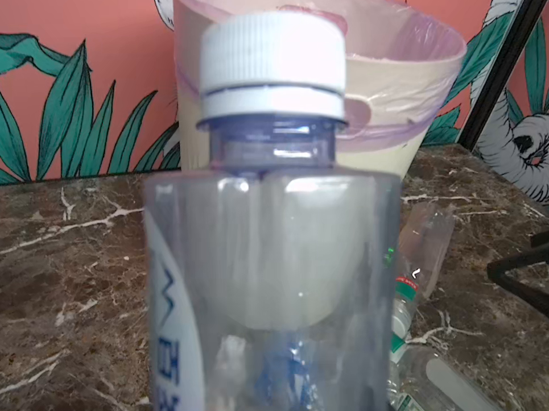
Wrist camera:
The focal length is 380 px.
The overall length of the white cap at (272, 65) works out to three centimetres.
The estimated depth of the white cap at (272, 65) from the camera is six centimetres.
